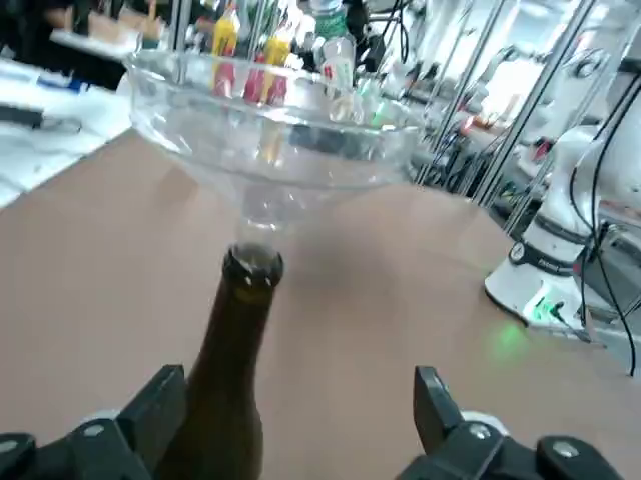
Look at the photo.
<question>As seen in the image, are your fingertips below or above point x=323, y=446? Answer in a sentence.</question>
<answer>The fingertips appear above point x=323, y=446 in the image.</answer>
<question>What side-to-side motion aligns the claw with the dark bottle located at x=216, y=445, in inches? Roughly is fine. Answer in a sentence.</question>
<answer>The left/right displacement of the dark bottle located at x=216, y=445 relative to the tool tip is 2 inches to the left.</answer>
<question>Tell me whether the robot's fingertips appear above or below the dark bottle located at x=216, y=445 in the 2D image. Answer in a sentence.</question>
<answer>The robot's fingertips appear above the dark bottle located at x=216, y=445 in the 2D image.</answer>
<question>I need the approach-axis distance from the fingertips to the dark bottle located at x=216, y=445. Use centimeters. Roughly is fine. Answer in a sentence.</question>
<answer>Measured along the approach axis, the fingertips are short of the dark bottle located at x=216, y=445 by 5 centimeters.</answer>
